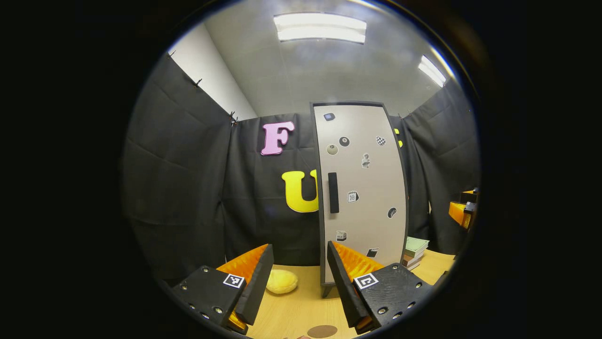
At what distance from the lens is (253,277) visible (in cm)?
8.2

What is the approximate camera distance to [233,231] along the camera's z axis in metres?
1.10

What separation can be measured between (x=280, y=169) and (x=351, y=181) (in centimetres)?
71.0

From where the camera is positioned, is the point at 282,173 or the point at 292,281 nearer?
the point at 292,281

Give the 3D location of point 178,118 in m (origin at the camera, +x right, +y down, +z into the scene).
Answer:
(-0.999, -0.492, 0.849)

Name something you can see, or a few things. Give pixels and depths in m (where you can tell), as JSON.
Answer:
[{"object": "cabinet", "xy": [361, 188], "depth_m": 0.554}, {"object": "round brown coaster", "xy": [322, 331]}, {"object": "table", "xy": [301, 311]}]

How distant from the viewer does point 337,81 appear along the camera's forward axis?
2210 mm

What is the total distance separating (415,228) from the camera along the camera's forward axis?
775mm

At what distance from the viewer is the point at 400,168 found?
549 millimetres

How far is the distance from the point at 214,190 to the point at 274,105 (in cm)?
274.1

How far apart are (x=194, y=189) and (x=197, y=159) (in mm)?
295

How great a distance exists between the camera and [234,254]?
1.03 m

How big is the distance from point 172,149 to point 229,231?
0.91m

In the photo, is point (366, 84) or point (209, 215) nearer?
point (209, 215)

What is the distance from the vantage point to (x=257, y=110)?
3349mm

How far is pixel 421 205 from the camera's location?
2.705 feet

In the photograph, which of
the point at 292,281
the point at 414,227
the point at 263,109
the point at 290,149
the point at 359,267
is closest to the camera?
the point at 359,267

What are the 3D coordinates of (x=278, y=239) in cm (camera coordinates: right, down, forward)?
(-15.1, 57.9, 99.3)
